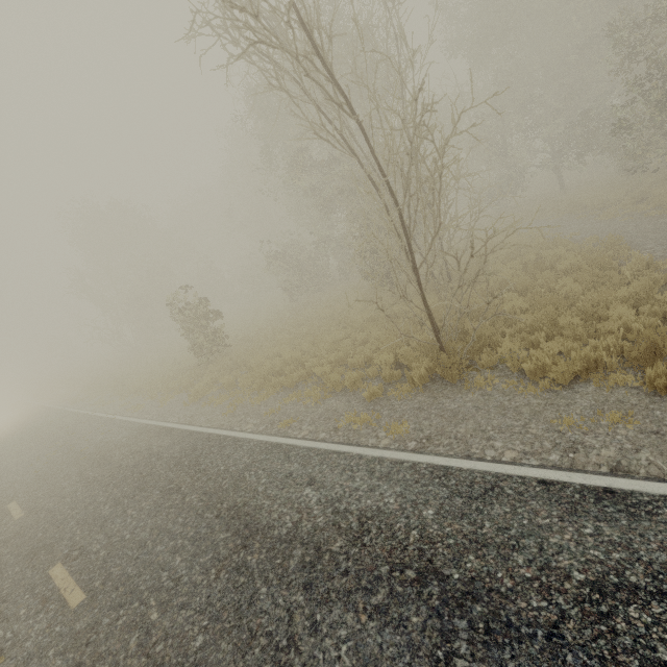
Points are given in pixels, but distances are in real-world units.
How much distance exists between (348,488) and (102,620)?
136 inches

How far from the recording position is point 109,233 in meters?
33.2

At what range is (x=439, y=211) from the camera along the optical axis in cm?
622

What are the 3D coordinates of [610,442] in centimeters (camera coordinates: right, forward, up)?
(350, 421, -138)

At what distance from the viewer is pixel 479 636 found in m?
2.71

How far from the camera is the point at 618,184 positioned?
1836 centimetres

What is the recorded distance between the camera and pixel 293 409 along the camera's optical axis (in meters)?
8.42

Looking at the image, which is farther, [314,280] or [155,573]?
[314,280]

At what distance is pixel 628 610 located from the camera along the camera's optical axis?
2.54 metres

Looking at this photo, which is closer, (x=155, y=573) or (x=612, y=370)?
(x=155, y=573)

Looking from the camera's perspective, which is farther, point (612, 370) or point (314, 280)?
point (314, 280)

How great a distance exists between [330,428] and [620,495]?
4606 mm

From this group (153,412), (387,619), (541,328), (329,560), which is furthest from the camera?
(153,412)

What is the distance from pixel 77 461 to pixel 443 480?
1074 cm

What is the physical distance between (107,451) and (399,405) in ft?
28.6

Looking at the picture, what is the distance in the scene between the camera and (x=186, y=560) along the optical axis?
4.63m

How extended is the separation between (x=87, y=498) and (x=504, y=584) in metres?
8.42

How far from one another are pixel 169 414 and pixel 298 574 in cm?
943

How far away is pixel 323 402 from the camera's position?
812cm

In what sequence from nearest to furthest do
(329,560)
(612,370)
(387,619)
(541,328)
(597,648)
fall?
(597,648) < (387,619) < (329,560) < (612,370) < (541,328)

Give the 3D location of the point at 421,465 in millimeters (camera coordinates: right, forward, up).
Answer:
(1268, 4801, -1898)

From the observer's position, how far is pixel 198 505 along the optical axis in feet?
18.7

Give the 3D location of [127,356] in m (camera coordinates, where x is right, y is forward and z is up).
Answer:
(-18.29, 29.64, -2.08)
